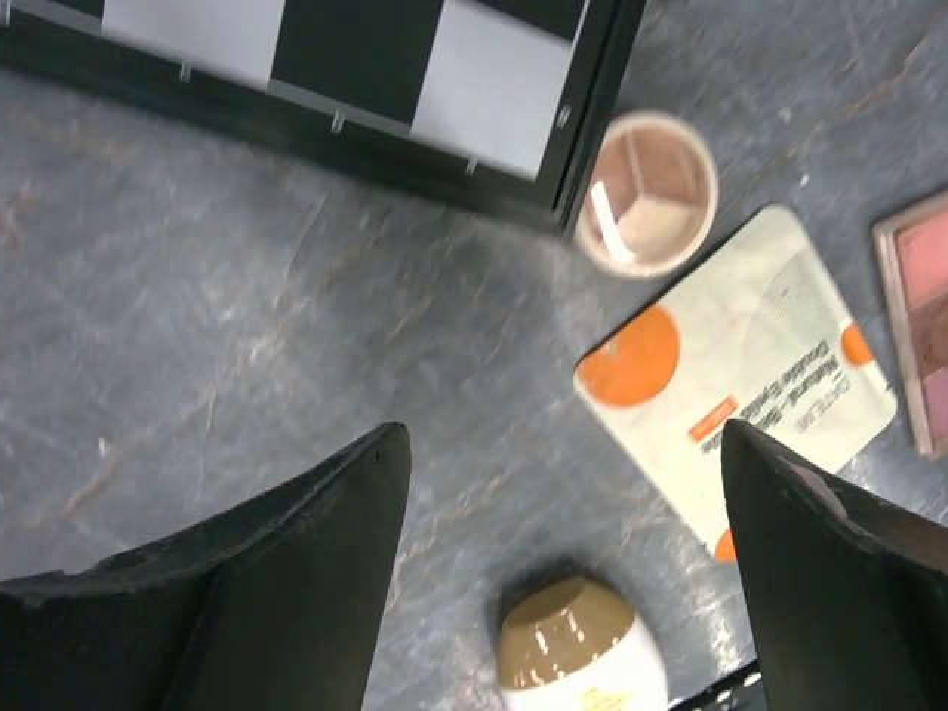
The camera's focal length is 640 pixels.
Could you work out how far sideways the hand has to go to line up with the multicolour eyeshadow palette at (933,240)?
A: 137 mm to the left B: 137 mm to the right

B: 137 mm to the right

how far ahead of the gripper tips is the multicolour eyeshadow palette at (933,240) along its axis
A: 61 mm B: 102 mm

B: 102 mm

